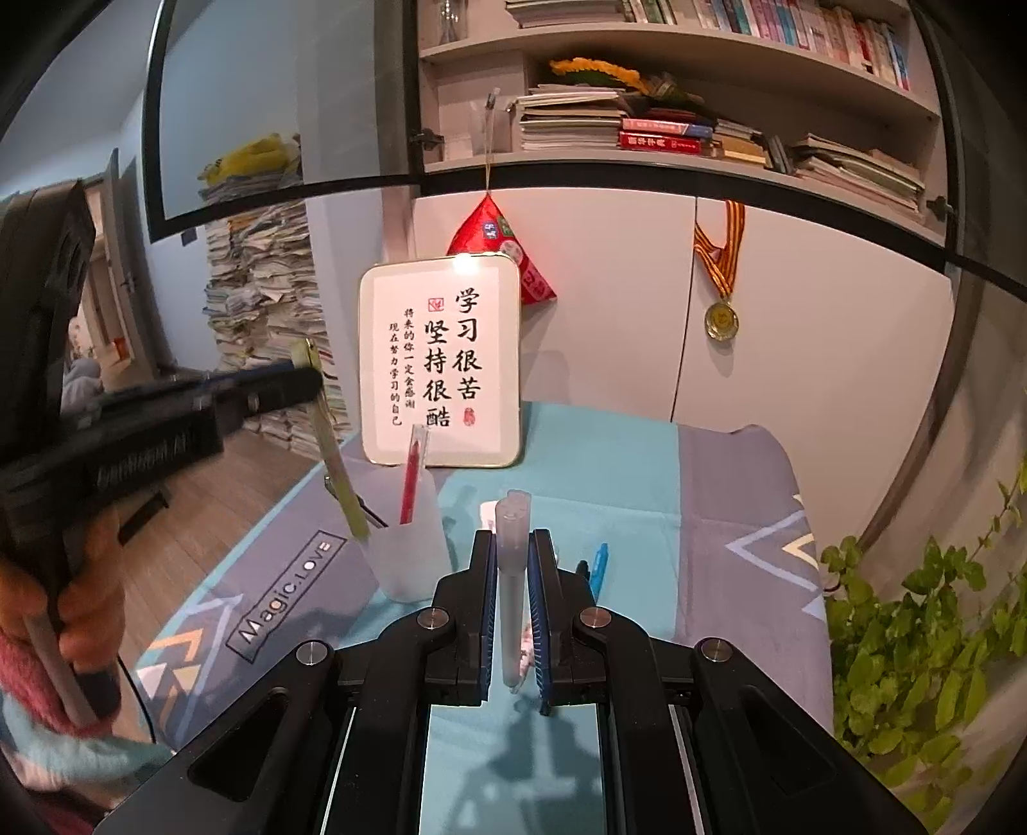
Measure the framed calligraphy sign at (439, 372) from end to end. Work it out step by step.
Actual span: about 24.2 cm
Edge pixels: (439, 257), (439, 466)
Apparent span = 466 - 257 = 209 px
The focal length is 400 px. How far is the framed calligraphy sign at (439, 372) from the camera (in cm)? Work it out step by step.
Distance = focal length * actual span / apparent span = 400 * 24.2 / 209 = 46.3 cm
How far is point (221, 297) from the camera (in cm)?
111.8
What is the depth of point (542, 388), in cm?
77.4
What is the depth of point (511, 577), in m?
0.11
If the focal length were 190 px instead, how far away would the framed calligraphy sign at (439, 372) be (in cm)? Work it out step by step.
Distance = focal length * actual span / apparent span = 190 * 24.2 / 209 = 22.0 cm
